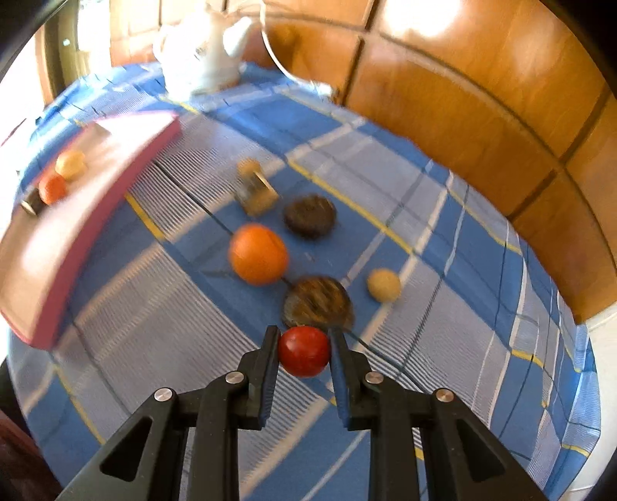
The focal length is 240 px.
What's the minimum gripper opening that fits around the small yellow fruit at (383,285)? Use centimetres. 2.9 centimetres
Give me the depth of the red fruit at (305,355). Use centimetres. 10.1 centimetres
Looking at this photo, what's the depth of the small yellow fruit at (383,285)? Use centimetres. 18.7 centimetres
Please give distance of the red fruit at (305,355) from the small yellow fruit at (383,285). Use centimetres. 11.0 centimetres
